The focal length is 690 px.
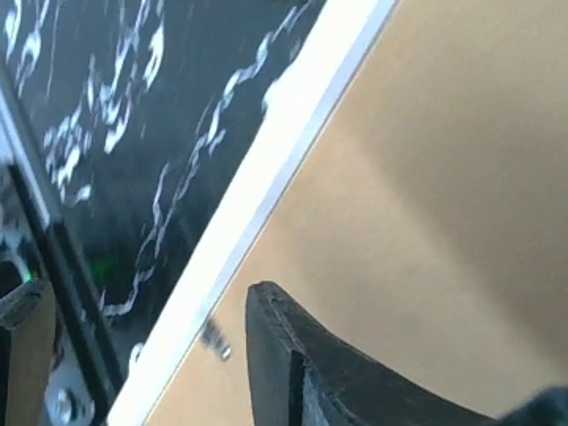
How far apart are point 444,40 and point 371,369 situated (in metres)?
0.113

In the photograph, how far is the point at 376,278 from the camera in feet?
0.670

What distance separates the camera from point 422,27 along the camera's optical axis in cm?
18.5

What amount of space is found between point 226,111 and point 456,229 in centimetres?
11.2

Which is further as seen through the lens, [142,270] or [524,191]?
[142,270]

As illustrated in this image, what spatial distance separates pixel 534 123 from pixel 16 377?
0.416ft

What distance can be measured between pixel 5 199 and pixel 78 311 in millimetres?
117

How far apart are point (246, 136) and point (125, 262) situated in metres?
0.119

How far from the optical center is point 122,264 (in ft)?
1.123

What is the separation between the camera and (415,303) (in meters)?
0.195

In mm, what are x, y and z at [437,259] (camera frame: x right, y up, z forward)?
(40, -12, 190)

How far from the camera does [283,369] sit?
0.095m

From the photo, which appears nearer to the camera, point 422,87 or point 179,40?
point 422,87

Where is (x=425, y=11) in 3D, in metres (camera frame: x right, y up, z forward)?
(0.036, 0.052, 0.184)

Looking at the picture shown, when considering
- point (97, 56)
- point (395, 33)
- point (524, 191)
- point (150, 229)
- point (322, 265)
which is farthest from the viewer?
point (97, 56)

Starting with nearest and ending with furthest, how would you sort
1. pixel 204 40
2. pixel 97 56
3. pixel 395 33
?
pixel 395 33
pixel 204 40
pixel 97 56

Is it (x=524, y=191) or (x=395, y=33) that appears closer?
(x=524, y=191)

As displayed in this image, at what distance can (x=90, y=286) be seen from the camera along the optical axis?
375 millimetres

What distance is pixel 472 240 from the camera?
0.182 meters

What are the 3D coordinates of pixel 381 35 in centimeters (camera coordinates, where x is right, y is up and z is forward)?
(2.6, 4.9, 19.3)

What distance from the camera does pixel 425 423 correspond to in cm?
7.2

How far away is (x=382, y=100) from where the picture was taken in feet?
0.646

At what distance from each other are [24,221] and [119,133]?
0.139m
